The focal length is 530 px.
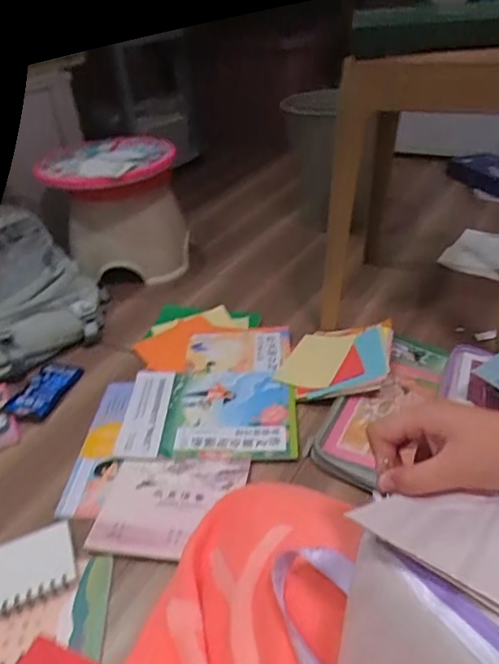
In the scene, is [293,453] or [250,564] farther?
[293,453]

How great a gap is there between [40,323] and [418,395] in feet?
2.164

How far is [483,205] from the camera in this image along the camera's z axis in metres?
1.392

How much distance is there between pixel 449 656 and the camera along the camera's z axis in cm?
24.0

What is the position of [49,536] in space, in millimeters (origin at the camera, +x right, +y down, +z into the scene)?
(-243, 248, 640)

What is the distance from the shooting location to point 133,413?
801 millimetres

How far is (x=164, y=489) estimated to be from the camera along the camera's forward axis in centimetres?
69.8

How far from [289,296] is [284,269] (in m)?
0.095

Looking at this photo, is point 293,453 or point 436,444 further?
point 293,453

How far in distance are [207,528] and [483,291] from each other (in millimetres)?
820

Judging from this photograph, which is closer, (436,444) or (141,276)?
(436,444)

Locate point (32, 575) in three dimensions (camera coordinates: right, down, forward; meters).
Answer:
(-0.243, 0.274, 0.592)

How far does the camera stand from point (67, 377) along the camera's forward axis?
0.906 meters

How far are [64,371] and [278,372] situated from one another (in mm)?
372

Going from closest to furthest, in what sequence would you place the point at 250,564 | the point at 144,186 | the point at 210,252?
the point at 250,564 → the point at 144,186 → the point at 210,252

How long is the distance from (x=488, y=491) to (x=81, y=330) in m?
0.792

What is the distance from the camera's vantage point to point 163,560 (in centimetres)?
61.0

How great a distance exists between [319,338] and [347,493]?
0.298 m

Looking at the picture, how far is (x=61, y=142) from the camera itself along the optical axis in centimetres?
126.5

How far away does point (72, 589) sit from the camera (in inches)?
23.37

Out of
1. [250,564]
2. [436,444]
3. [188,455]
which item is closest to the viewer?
[436,444]

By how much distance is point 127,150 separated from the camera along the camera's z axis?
111.3 centimetres

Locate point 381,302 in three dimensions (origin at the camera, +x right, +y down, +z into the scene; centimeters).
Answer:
(26.6, -6.0, 106.4)
